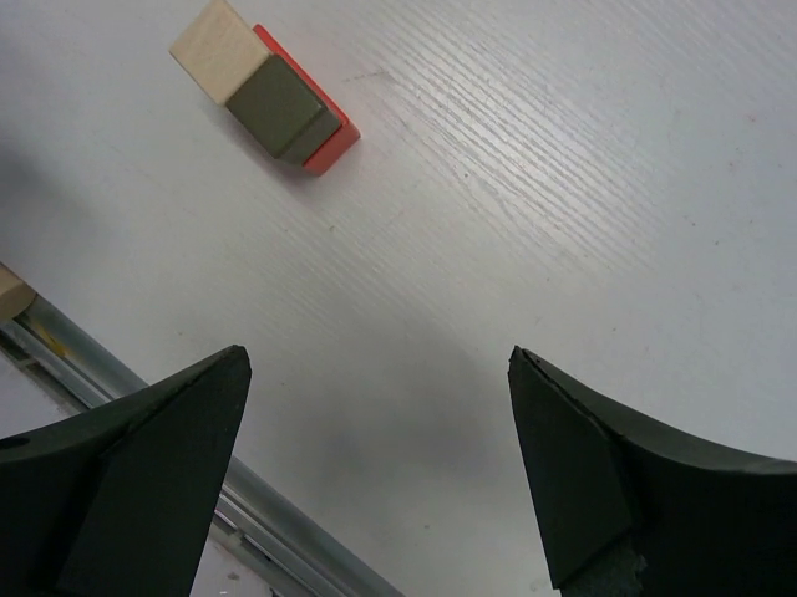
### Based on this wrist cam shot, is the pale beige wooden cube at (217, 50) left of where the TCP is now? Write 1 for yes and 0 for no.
1

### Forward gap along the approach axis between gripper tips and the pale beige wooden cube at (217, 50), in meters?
0.109m

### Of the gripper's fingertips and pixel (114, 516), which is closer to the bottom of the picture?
pixel (114, 516)

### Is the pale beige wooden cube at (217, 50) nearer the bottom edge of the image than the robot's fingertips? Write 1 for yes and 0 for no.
0

